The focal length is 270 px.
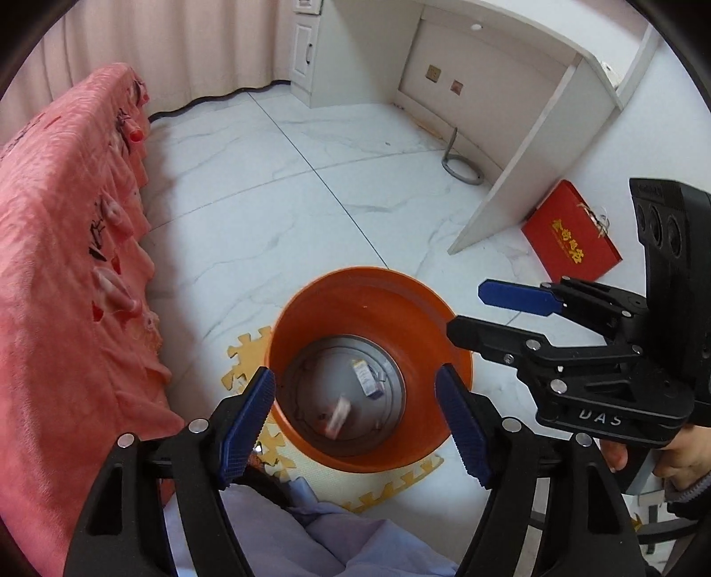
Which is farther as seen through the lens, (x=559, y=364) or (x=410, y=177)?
(x=410, y=177)

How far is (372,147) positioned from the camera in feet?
3.334

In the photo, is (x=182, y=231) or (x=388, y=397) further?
(x=182, y=231)

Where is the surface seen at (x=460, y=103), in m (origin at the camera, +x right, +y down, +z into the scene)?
(0.521, -0.980, 0.981)

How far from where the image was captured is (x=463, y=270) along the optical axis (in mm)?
805

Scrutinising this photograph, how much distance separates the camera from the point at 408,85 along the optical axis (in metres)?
1.153

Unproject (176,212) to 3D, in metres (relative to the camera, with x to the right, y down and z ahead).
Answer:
(-0.577, -0.304, 0.720)

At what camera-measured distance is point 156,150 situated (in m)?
0.844

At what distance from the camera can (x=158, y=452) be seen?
61mm

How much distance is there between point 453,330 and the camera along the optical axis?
13.8cm

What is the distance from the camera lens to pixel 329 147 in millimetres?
971

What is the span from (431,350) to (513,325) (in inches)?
20.78

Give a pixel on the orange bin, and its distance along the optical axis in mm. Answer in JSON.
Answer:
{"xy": [368, 310], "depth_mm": 425}

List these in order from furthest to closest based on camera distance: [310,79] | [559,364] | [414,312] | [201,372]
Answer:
[310,79], [201,372], [414,312], [559,364]

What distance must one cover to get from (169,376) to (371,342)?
0.421m

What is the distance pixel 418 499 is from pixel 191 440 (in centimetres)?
60.2

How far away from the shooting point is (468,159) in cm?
110.0

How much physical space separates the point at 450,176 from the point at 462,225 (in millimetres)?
289
